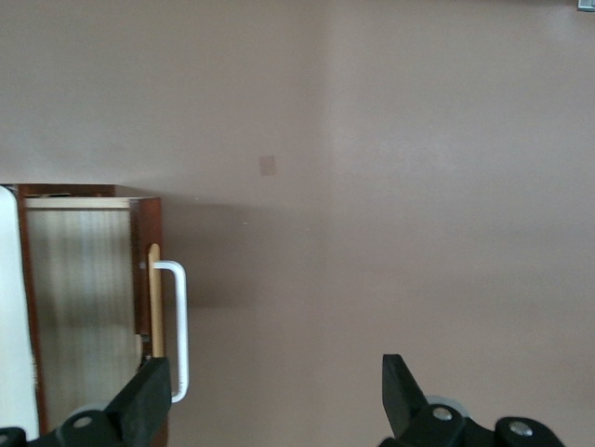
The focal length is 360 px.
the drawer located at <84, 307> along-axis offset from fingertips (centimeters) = 25.1
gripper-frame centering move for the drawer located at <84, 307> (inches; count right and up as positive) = [-9.5, -3.3]
